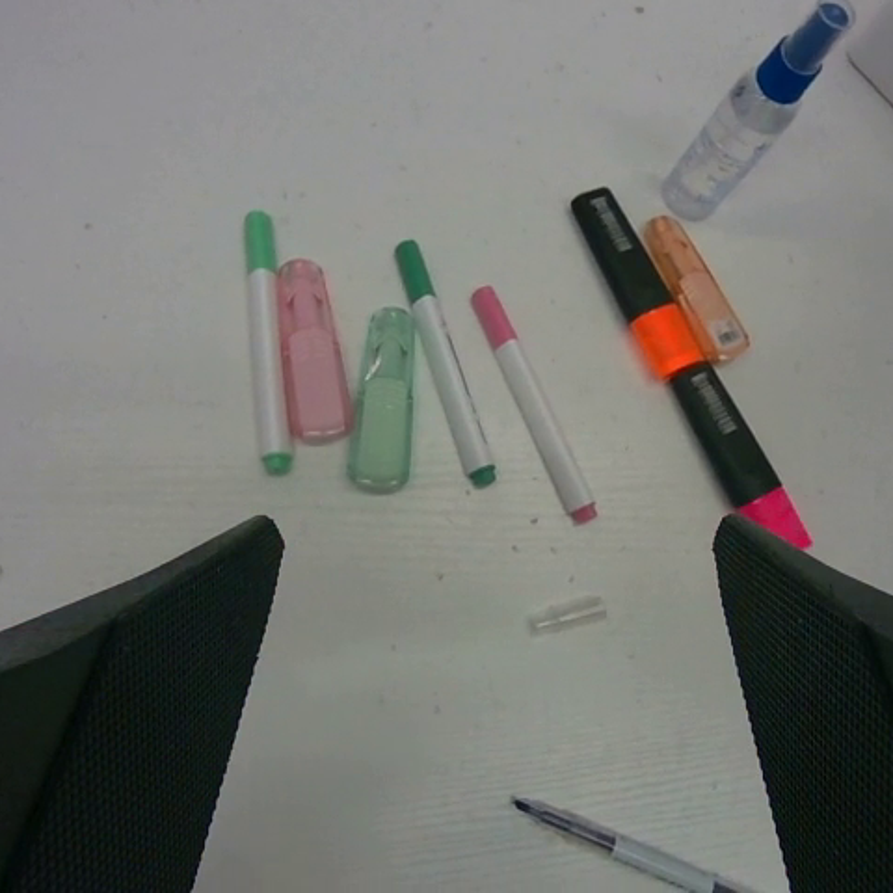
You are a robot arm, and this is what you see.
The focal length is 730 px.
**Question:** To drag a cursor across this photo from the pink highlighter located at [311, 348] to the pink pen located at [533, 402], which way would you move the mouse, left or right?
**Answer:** right

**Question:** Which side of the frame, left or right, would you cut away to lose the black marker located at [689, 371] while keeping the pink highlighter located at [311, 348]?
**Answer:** right

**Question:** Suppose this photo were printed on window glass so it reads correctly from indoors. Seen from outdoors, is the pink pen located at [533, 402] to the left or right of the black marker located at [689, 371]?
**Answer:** right

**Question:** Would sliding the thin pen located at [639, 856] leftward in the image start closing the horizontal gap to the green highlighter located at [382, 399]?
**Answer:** yes

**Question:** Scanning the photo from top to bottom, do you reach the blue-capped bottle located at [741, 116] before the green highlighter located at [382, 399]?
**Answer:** yes

